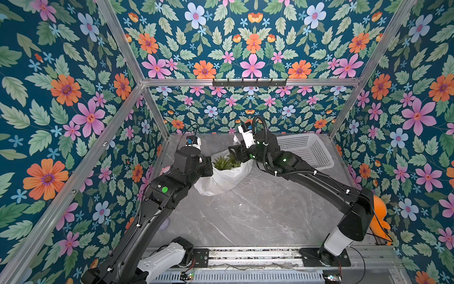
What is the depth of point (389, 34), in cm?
76.3
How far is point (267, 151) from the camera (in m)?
0.569
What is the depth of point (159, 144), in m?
1.204
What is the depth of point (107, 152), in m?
0.742
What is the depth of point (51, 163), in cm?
52.1
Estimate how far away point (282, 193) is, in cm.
95.2
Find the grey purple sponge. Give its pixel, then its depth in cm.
(165, 224), 82.2 cm
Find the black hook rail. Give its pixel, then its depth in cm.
(228, 83), 93.9 cm
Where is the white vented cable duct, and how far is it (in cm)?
(295, 276), 71.2 cm
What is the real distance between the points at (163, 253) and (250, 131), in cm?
50.0
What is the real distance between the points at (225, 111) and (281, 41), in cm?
49.6
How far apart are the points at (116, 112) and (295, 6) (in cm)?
89.0
